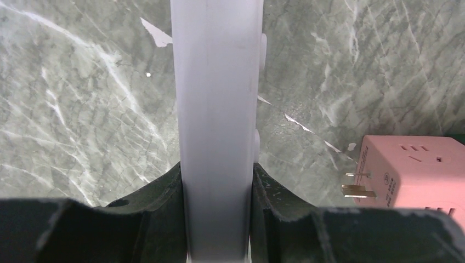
### Determine how far the end effector tips are from the red cube adapter. Report lengths in cm.
about 10.7 cm

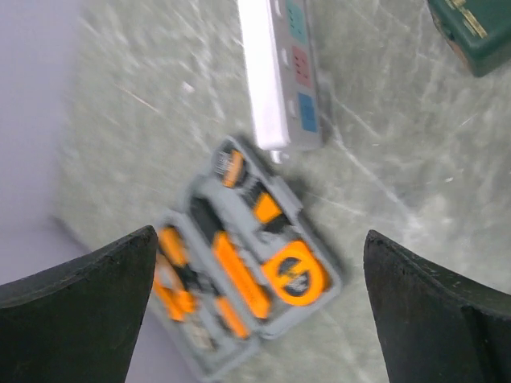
### Determine how far the end effector tips are from the long white power strip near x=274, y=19. Report lengths in cm.
about 20.3 cm

